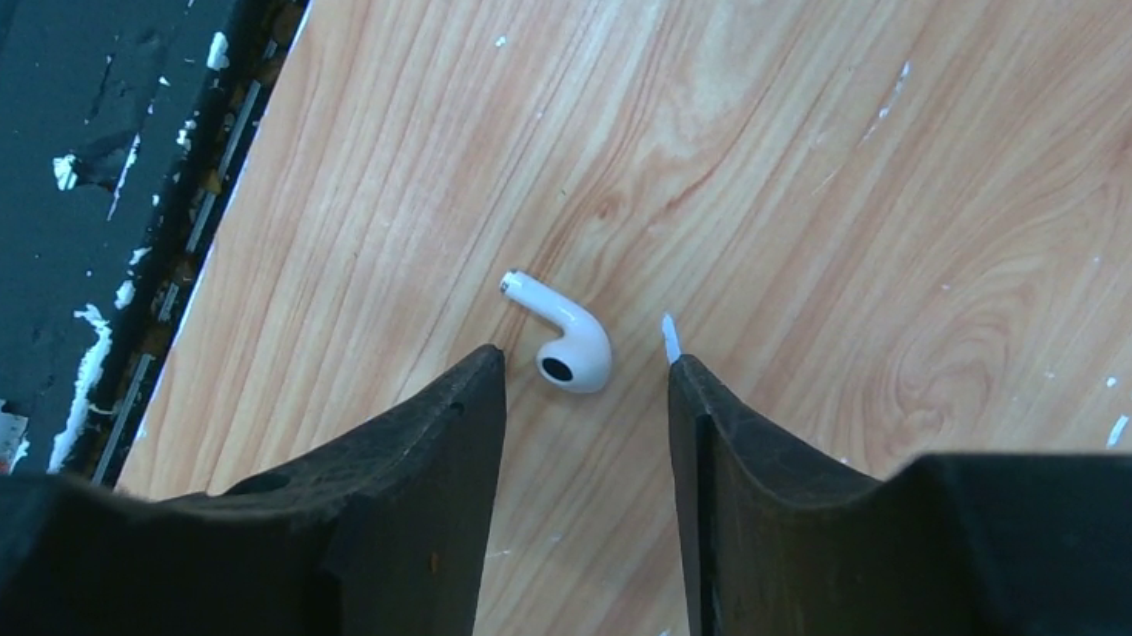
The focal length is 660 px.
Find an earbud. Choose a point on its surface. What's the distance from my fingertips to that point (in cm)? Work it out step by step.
Where the fingertips would meet: pixel (584, 366), depth ≈ 14.9 cm
Earbud: pixel (575, 359), depth ≈ 14.9 cm
Ahead = object depth - fingertip depth = 14.9 - 14.9 = 0.0 cm
Right of the fingertips ≈ -0.2 cm
Down from the fingertips ≈ -0.1 cm
Straight-line distance = sqrt(ahead^2 + right^2 + down^2) = sqrt(0.0^2 + (-0.2)^2 + (-0.1)^2) = 0.2 cm
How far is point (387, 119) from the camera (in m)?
0.14
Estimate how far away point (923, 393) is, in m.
0.16
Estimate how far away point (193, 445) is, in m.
0.15
